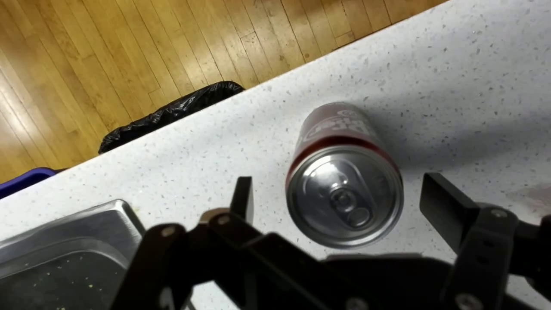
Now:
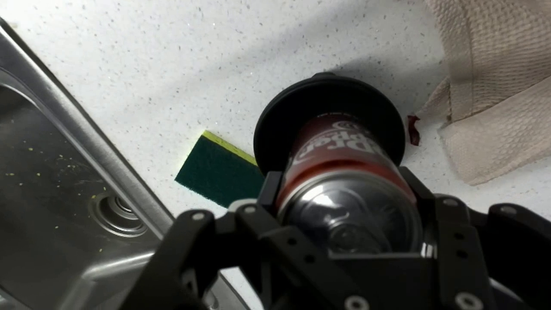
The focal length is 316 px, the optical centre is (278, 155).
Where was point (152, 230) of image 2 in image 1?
out of view
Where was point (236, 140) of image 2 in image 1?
out of view
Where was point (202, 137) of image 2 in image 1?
out of view
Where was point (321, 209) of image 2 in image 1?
moved
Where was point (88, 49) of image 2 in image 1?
hidden
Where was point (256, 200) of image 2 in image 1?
on the gripper
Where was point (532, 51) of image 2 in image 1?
out of view
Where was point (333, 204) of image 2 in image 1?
moved
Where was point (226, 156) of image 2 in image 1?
out of view
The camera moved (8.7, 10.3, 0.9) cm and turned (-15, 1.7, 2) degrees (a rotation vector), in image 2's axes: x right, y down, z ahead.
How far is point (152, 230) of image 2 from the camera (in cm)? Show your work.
Match in image 1: out of view, so can't triangulate
Depth by eye ≈ 39.2 cm
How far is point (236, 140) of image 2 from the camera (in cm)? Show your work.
Match in image 1: out of view, so can't triangulate
Depth by eye ≈ 33.0 cm
